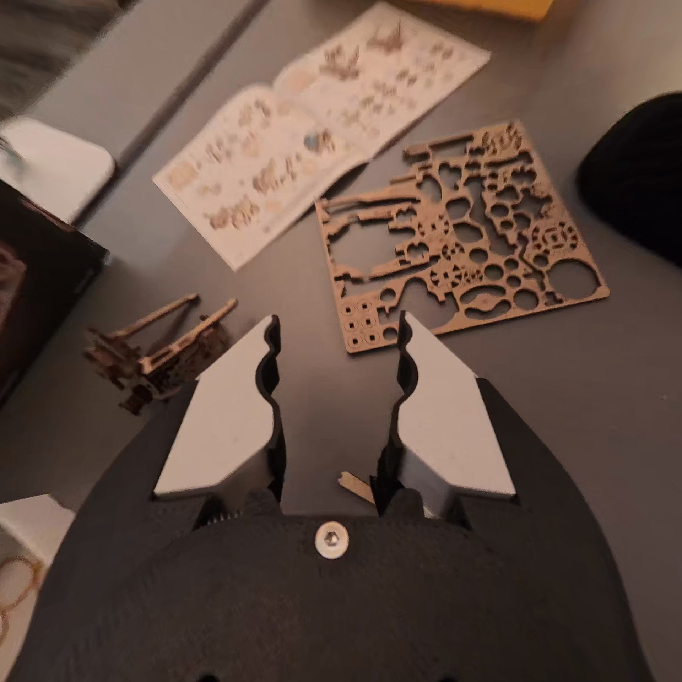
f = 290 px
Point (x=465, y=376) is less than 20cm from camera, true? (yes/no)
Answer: Yes.
